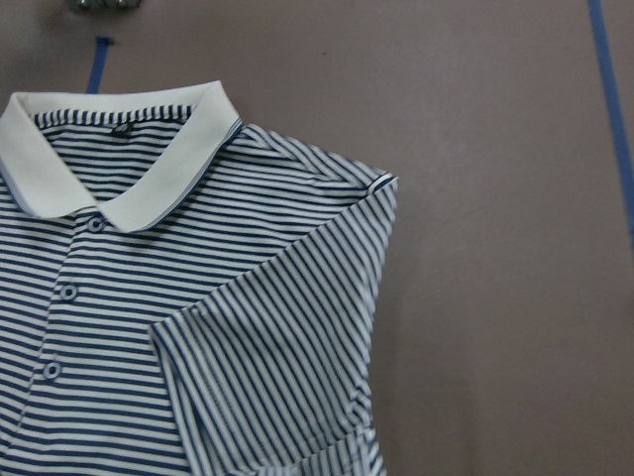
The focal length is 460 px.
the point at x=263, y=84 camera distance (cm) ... 36
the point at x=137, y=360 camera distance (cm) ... 29
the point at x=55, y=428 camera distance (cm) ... 28
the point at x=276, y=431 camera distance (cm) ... 27
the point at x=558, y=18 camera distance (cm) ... 36
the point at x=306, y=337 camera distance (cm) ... 29
